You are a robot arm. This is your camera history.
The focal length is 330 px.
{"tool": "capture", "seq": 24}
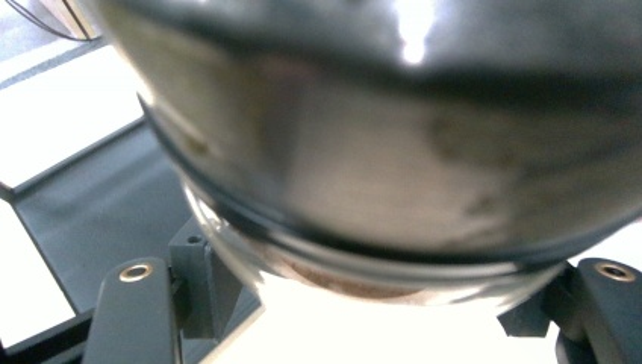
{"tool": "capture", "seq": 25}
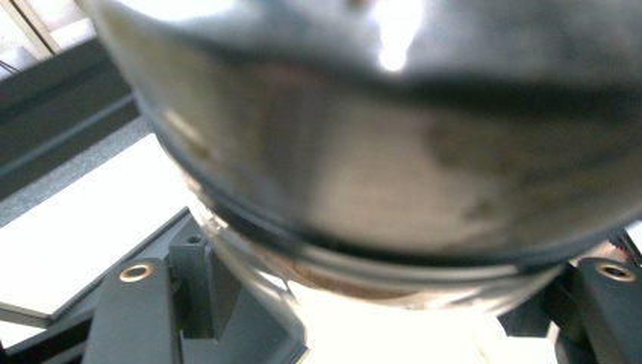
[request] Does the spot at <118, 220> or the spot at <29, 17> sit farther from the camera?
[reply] The spot at <29, 17>.
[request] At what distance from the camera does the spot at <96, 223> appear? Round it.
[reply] Approximately 38 cm.
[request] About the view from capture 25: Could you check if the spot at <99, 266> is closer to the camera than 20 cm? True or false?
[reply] False.
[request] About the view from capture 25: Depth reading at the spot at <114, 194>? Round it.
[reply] 40 cm.
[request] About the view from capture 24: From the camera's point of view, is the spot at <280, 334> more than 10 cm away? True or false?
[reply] True.
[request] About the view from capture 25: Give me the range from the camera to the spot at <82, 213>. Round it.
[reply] Estimated at 39 cm.
